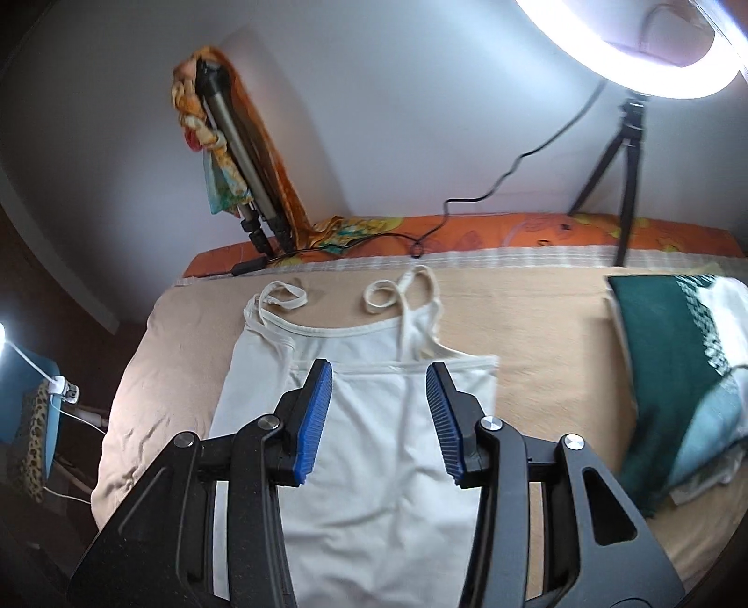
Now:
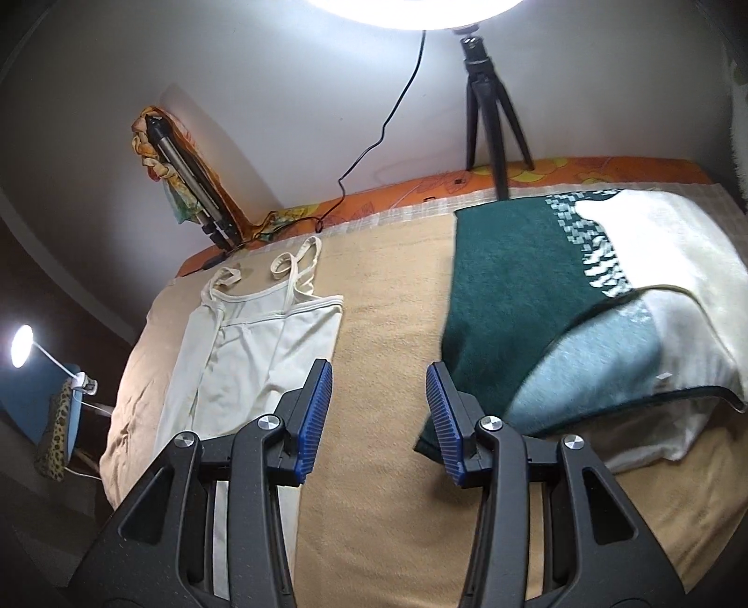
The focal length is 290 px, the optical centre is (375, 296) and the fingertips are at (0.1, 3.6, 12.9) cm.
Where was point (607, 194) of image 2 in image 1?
[709, 281]
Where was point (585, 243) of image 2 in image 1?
[703, 327]
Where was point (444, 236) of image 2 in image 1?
[578, 293]
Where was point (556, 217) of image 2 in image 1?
[685, 300]
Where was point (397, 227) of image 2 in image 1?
[526, 272]
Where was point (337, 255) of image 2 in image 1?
[461, 296]
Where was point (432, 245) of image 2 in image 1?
[569, 302]
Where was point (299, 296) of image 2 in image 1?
[435, 349]
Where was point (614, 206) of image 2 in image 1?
[714, 294]
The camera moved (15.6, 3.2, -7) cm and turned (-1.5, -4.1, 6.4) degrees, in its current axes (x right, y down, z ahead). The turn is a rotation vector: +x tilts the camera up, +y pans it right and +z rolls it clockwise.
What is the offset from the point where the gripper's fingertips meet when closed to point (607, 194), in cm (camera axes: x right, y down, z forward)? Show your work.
Same point in image 1: (709, 281)
Lens distortion: too large to triangulate
Depth: about 18.5 cm
Right of the camera: about 21.0 cm
Down from the camera: about -9.2 cm
From the fingertips = (right, down, depth) - fingertips = (21.0, -9.2, 18.5) - (0.1, 3.6, 12.9) = (20.9, -12.8, 5.6) cm
Is that point where the fingertips would close? no
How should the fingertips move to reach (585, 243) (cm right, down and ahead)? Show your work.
Same point in image 1: (703, 327)
Lens distortion: too large to triangulate
Depth: about 17.2 cm
Right of the camera: about 15.7 cm
Down from the camera: about -4.0 cm
From the fingertips = (right, down, depth) - fingertips = (15.7, -4.0, 17.2) - (0.1, 3.6, 12.9) = (15.6, -7.6, 4.3) cm
Is that point where the fingertips would close? no
